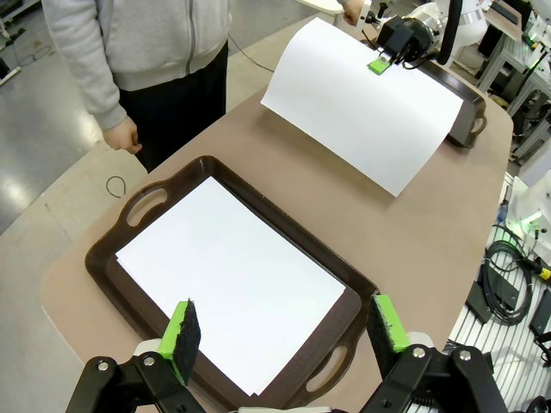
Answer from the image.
Question: Say which is more distant from the camera: the spot at pixel 34,222 or the spot at pixel 38,46. Tell me briefly.
Answer: The spot at pixel 38,46, I'd say.

Question: The spot at pixel 34,222 is how far from the spot at pixel 225,175 in cm? Tell me briefly.
Answer: Roughly 145.6 centimeters.

Question: How much farther into the scene does the spot at pixel 178,70 lie than the spot at pixel 225,175 in cm? Tell me briefly.
Answer: About 9.7 centimeters.

Question: How far back from the lens is the spot at pixel 61,83 in cm? Tell me briefly.
Answer: 180.9 centimeters from the camera.

Question: I'd like the distance from the camera to the spot at pixel 107,270. Answer in cm. Answer in a sentence.
Answer: It's roughly 44.0 centimeters from the lens.

Question: The spot at pixel 329,35: less than 100 centimeters from camera?
Answer: Yes

Question: How far is the spot at pixel 329,35 away from the spot at pixel 38,46 in cm? Tell me briefly.
Answer: approx 308.1 centimeters

